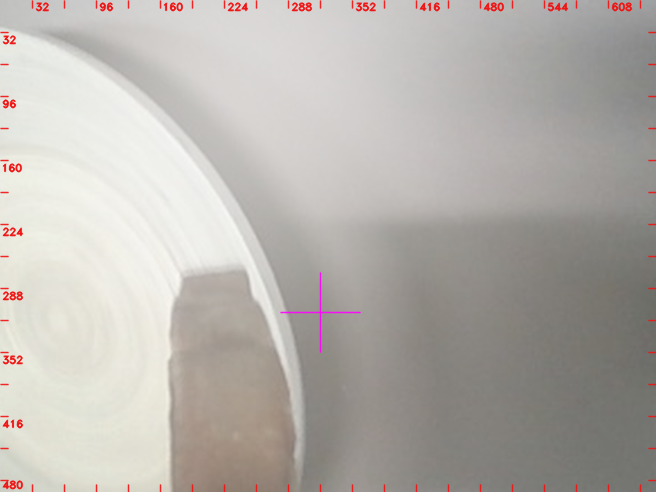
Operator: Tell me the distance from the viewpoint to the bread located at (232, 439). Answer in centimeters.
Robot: 15
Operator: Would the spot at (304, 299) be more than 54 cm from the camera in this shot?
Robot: Nope.
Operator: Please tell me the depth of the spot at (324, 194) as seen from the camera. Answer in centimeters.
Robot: 36
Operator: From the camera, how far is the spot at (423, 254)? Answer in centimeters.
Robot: 35
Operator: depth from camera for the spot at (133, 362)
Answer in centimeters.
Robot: 42
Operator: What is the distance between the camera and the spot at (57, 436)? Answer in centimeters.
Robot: 46
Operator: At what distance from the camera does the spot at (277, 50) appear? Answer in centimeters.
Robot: 35
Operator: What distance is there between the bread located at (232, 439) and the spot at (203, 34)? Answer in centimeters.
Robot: 25
